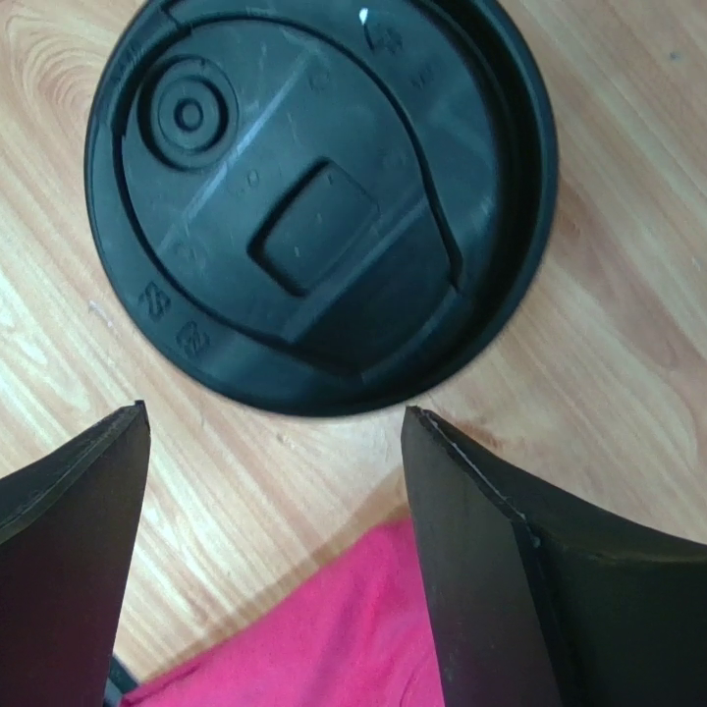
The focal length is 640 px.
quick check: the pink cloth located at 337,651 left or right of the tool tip Pretty sure it's right.
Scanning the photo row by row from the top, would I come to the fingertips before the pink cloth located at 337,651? Yes.
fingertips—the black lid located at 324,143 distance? It's 2.8 in.
